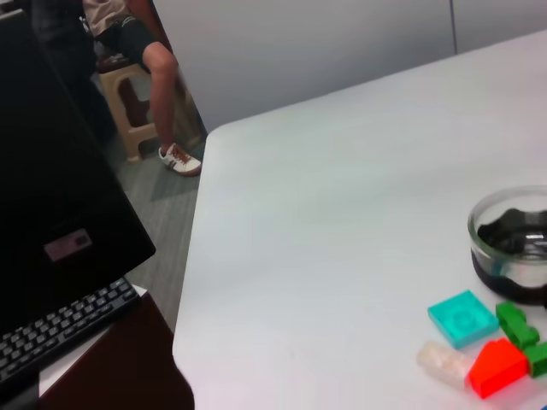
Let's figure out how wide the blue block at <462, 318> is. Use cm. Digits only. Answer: 3
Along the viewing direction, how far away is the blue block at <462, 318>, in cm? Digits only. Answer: 33
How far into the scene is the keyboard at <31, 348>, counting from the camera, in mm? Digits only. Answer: 722
